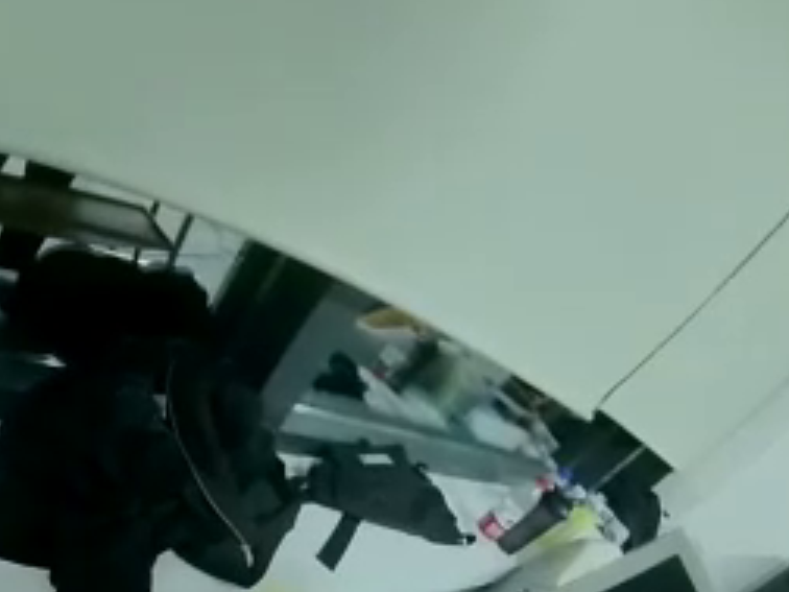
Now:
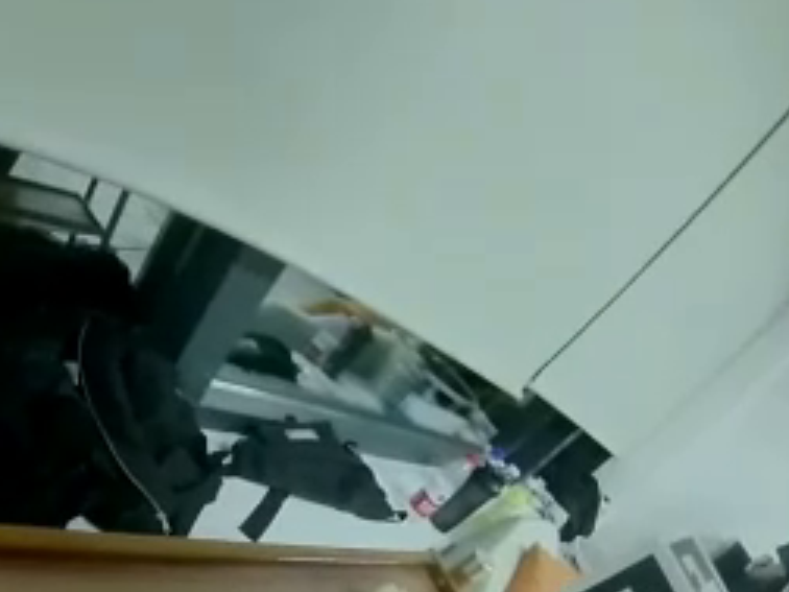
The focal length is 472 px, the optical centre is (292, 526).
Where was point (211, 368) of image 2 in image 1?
[293, 395]
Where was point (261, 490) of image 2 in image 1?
[336, 515]
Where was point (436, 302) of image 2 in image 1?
[518, 330]
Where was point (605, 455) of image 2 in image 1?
[666, 470]
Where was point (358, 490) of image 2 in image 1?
[428, 513]
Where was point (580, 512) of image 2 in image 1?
[640, 527]
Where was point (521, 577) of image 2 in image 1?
out of view
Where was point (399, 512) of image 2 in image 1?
[467, 535]
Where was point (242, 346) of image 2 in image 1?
[321, 370]
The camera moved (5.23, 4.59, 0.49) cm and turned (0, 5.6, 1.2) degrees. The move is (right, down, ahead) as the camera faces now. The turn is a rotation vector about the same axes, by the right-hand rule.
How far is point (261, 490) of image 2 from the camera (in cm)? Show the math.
Same point in image 1: (336, 515)
Lens distortion: small
With the camera's turn undone = (336, 515) rotated by (0, -5.6, -1.2) degrees = (290, 515)
Shift in x = 290 - 261 = 29 px
Pixels from centre = 290 - 292 = -2 px
Depth = (focal length * move right - pixels from centre * move ahead) / shift = (472 * 5.23 - (-2) * 0.49) / 29 = (2468.56 - (-0.98)) / 29 = 2469.54 / 29 = 85.2 cm
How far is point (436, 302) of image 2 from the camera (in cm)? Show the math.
Same point in image 1: (518, 330)
Lens distortion: too large to triangulate
Depth by eye ≈ 71.7 cm
